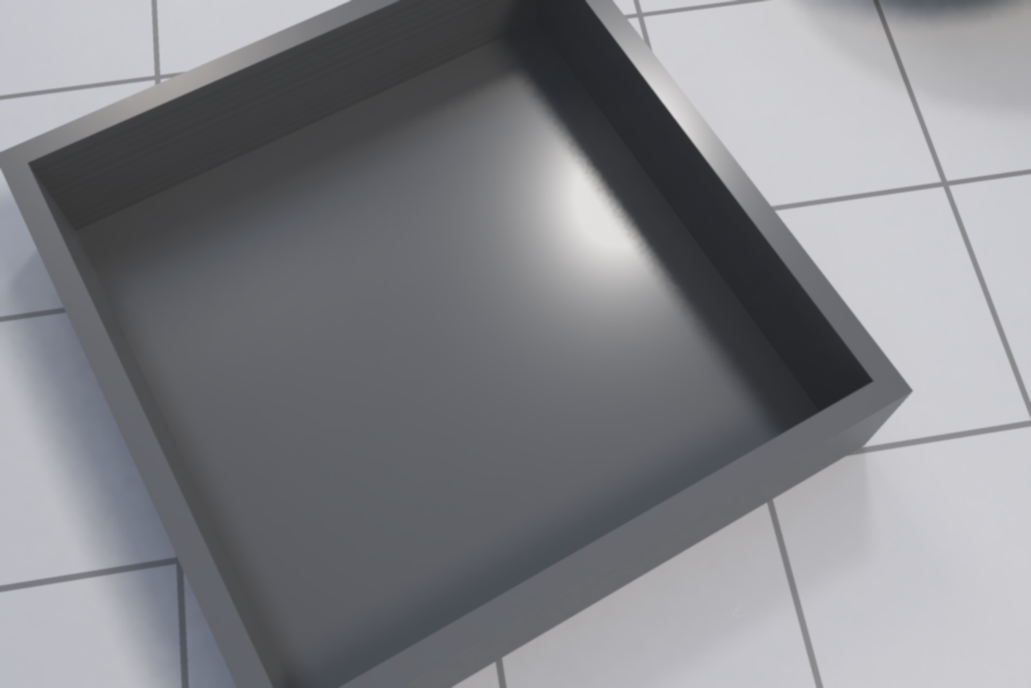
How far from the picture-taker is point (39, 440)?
0.713ft

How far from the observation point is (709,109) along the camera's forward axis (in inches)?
9.84

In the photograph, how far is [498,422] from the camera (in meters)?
0.216

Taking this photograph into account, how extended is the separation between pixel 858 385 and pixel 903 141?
75 millimetres

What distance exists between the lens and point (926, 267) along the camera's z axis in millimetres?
234

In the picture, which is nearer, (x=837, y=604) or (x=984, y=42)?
(x=837, y=604)

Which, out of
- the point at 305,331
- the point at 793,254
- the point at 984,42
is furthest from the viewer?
the point at 984,42

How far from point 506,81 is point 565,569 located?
11.8 cm

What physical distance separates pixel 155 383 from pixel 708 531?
0.361 feet

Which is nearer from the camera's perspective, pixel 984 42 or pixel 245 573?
pixel 245 573

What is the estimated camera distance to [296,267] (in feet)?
0.754

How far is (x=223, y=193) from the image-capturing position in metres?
0.237

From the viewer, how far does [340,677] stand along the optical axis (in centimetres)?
19.7

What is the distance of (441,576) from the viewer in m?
0.204

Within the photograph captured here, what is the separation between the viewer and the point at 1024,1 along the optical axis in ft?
0.863

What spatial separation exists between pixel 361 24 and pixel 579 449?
0.096 meters

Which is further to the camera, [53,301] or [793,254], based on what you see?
[53,301]

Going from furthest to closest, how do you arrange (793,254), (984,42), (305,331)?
(984,42)
(305,331)
(793,254)

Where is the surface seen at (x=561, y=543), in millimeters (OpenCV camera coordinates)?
(8, 37, 207)

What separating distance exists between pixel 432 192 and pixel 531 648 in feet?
0.315

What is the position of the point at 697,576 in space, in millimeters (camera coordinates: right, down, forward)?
(34, 43, 207)

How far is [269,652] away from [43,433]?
67 millimetres

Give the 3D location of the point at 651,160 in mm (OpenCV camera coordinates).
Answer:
(28, -38, 234)
